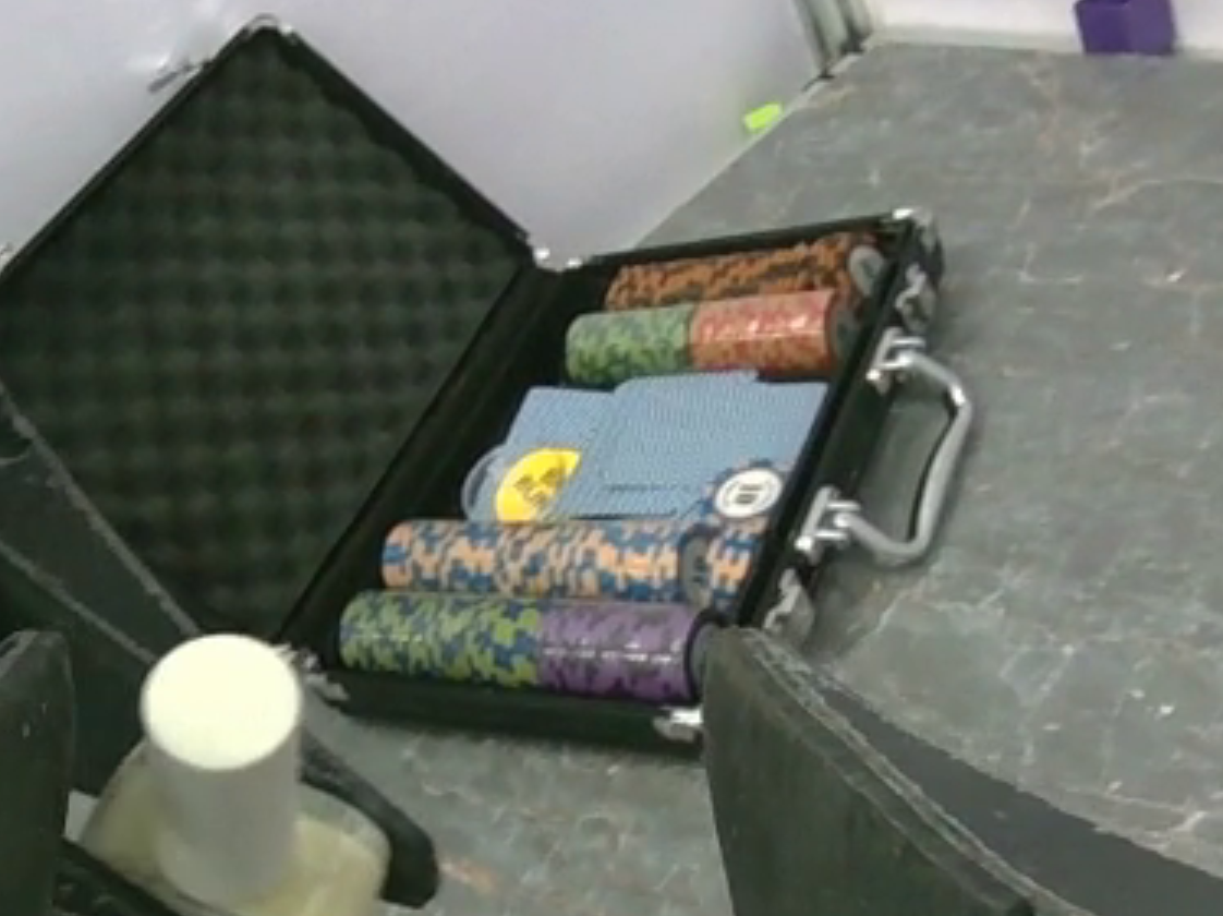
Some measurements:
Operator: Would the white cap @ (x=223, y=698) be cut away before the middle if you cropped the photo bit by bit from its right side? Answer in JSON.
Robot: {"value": "no"}
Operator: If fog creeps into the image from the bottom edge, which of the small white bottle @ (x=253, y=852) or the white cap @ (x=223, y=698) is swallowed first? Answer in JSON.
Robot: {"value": "the small white bottle"}
